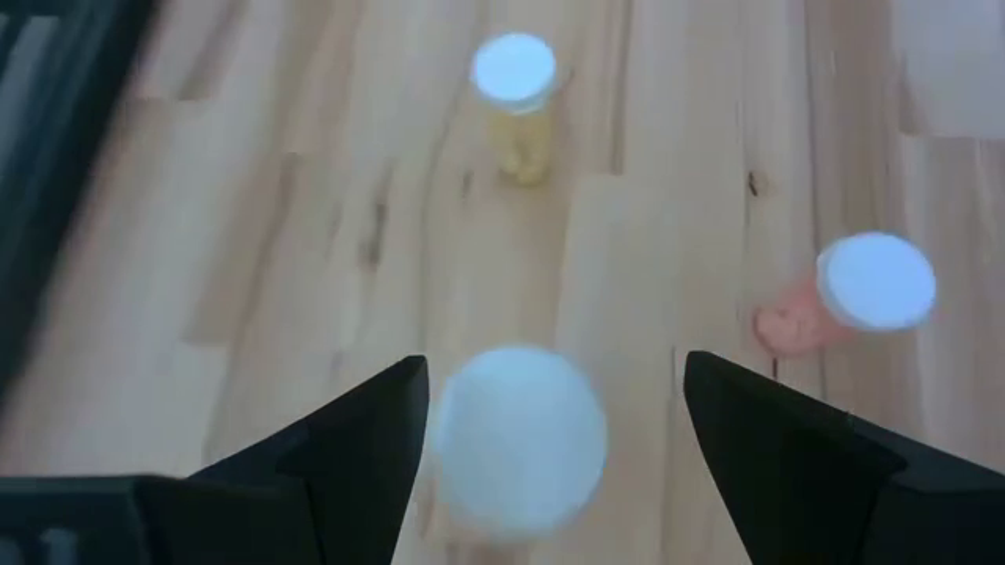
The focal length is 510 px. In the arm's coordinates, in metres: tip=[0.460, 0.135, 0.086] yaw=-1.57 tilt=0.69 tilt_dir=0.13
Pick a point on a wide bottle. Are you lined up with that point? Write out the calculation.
Wide bottle: at (518, 443)
Where the gripper would land if lowered straight down: (556, 390)
Offset right in the picture ~ -0.009 m
Offset up in the picture ~ -0.013 m
Picture right, in the arm's axes = (cos(yaw), sin(yaw)) = (cos(-1.57), sin(-1.57)) = (0.001, -1.000)
Picture up, in the arm's axes = (-sin(yaw), cos(yaw)) = (1.000, 0.001)
Move = offset right * picture right + offset up * picture up = -0.009 * (0.001, -1.000) + (-0.013) * (1.000, 0.001) = (-0.013, 0.009) m
Goal = tip + move = (0.460, 0.135) + (-0.013, 0.009) = (0.447, 0.144) m
Length of the move = sqrt((-0.013)**2 + 0.009**2) = 0.016 m
Lined up (within 0.02 m)? 0.016 < 0.02, so yes
